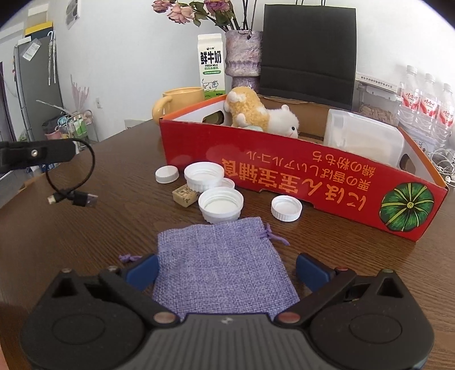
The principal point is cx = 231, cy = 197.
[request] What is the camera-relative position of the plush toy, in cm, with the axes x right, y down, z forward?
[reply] (4.3, -13.8, 30.2)
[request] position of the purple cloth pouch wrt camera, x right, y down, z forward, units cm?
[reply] (-0.2, 4.2, 14.9)
